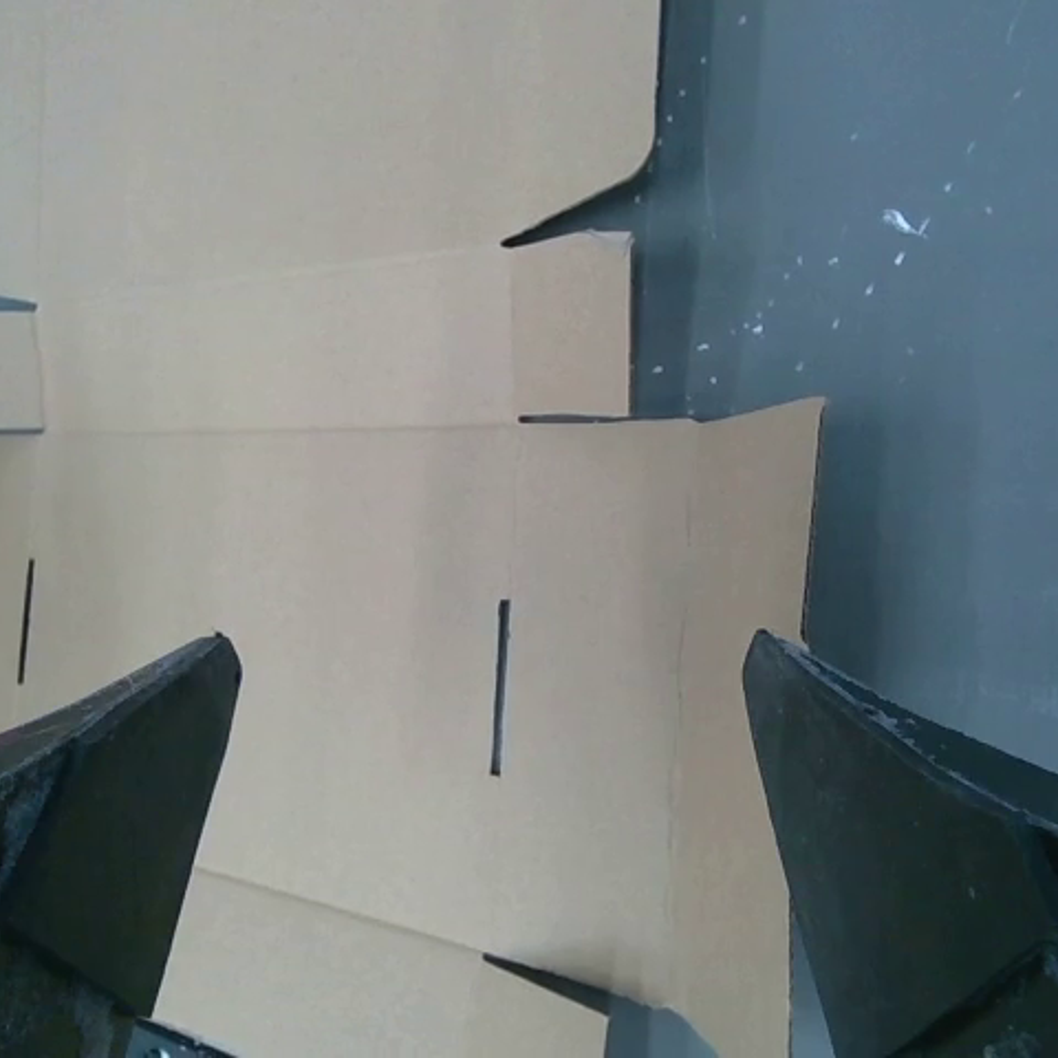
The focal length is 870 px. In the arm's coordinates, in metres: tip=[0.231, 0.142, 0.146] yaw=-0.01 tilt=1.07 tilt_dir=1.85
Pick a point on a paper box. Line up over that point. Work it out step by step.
Paper box: pixel (283, 362)
Going straight down, the gripper lands at: (694, 651)
Gap right in the image ≈ -0.164 m
Gap up in the image ≈ 0.114 m
Image right, in the arm's axes = (cos(yaw), sin(yaw)) = (cos(-0.01), sin(-0.01)) = (1.000, -0.010)
Image up, in the arm's axes = (-sin(yaw), cos(yaw)) = (0.010, 1.000)
Move = gap right × image right + gap up × image up = -0.164 × (1.000, -0.010) + 0.114 × (0.010, 1.000) = (-0.163, 0.116) m
Target = tip + move = (0.231, 0.142) + (-0.163, 0.116) = (0.068, 0.258) m
Distance to move = √((-0.163)² + 0.116²) = 0.200 m
Lined up to begin with (within 0.02 m)? 0.200 ≥ 0.02, so no
